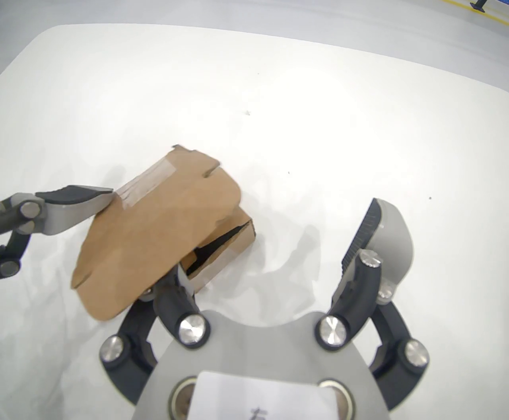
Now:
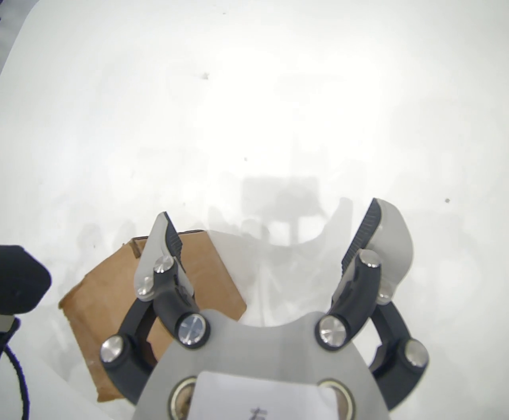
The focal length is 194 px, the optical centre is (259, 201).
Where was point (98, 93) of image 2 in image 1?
[133, 114]
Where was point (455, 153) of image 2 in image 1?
[427, 172]
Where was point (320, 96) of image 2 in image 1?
[338, 135]
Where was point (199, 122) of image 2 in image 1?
[245, 146]
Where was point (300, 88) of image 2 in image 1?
[323, 129]
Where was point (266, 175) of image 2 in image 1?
[308, 185]
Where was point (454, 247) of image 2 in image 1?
[444, 230]
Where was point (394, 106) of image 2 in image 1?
[386, 144]
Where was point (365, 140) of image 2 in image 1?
[373, 164]
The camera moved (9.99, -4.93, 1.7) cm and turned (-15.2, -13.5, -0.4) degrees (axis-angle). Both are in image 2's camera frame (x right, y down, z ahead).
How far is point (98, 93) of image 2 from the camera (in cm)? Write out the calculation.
In image 1: (133, 114)
Lens distortion: too large to triangulate
Depth by eye: about 23.8 cm
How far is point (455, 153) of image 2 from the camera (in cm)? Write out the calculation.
In image 1: (427, 172)
Lens distortion: too large to triangulate
Depth by eye: about 14.4 cm
